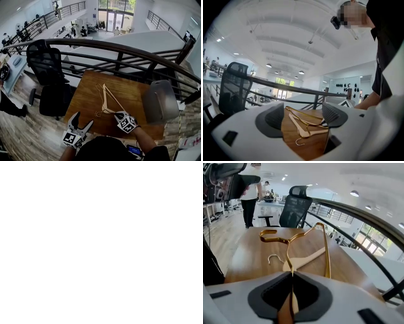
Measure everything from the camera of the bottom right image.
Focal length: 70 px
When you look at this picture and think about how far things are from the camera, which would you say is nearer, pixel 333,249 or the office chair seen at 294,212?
pixel 333,249
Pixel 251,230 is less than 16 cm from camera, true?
no
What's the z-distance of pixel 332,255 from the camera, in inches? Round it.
around 15 in
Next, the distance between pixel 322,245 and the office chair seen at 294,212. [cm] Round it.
around 70 cm
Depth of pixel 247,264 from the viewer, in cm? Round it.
around 18 cm
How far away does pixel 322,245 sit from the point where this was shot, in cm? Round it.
around 43 cm
